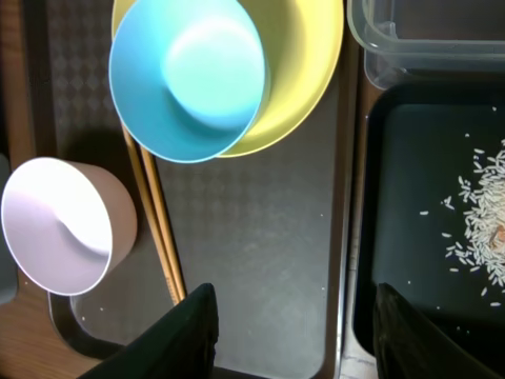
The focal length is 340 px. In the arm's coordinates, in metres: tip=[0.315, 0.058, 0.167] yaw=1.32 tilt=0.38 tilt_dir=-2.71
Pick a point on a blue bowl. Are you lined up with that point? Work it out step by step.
Blue bowl: pixel (187, 62)
Spot straight below the gripper: (349, 204)
Offset right in the image ≈ -0.132 m
Offset up in the image ≈ 0.112 m
Image right, in the arm's axes = (cos(yaw), sin(yaw)) = (cos(1.32), sin(1.32)) = (0.248, 0.969)
Image up, in the arm's axes = (-sin(yaw), cos(yaw)) = (-0.969, 0.248)
Move = offset right × image right + offset up × image up = -0.132 × (0.248, 0.969) + 0.112 × (-0.969, 0.248) = (-0.141, -0.100) m
Target = tip + move = (0.315, 0.058) + (-0.141, -0.100) = (0.174, -0.042) m
Length of the move = √((-0.141)² + (-0.100)²) = 0.173 m
Lined up (within 0.02 m)? 0.173 ≥ 0.02, so no
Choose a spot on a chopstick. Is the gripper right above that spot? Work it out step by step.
Chopstick: pixel (150, 220)
Spot straight below the gripper: (349, 204)
Offset right in the image ≈ -0.180 m
Offset up in the image ≈ -0.024 m
Image right, in the arm's axes = (cos(yaw), sin(yaw)) = (cos(1.32), sin(1.32)) = (0.248, 0.969)
Image up, in the arm's axes = (-sin(yaw), cos(yaw)) = (-0.969, 0.248)
Move = offset right × image right + offset up × image up = -0.180 × (0.248, 0.969) + (-0.024) × (-0.969, 0.248) = (-0.021, -0.180) m
Target = tip + move = (0.315, 0.058) + (-0.021, -0.180) = (0.294, -0.122) m
Length of the move = √((-0.021)² + (-0.180)²) = 0.181 m
Lined up (within 0.02 m)? 0.181 ≥ 0.02, so no
